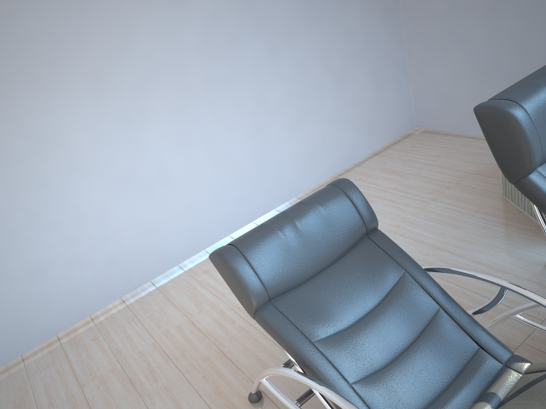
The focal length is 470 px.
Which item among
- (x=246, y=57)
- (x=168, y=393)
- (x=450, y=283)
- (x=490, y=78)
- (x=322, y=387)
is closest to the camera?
(x=322, y=387)

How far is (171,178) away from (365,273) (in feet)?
6.48

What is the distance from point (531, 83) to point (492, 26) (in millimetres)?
2402

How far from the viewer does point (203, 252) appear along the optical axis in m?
3.85

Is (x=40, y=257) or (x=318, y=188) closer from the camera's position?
(x=40, y=257)

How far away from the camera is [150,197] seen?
349 centimetres

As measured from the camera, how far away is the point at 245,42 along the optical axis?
143 inches

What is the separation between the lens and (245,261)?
188cm

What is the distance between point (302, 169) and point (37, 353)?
252cm

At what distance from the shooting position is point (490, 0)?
3.77 metres

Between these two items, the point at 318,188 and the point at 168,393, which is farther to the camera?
the point at 318,188

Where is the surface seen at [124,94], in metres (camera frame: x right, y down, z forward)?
(-1.01, -0.75, 3.21)

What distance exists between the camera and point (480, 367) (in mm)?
1786

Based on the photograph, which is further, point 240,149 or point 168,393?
point 240,149

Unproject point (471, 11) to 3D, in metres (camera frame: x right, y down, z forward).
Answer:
(1.65, -1.61, 3.94)

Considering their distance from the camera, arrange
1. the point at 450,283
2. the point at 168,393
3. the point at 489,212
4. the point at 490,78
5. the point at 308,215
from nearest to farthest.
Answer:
the point at 308,215, the point at 168,393, the point at 450,283, the point at 489,212, the point at 490,78

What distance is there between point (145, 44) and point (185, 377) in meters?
2.17

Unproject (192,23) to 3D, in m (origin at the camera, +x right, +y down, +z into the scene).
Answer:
(-0.57, -1.29, 3.36)

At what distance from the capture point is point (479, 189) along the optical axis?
3644mm

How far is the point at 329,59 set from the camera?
4.14 meters

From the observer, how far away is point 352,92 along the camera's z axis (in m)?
4.38

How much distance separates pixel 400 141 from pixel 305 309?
11.1 ft

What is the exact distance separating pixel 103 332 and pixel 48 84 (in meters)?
1.68
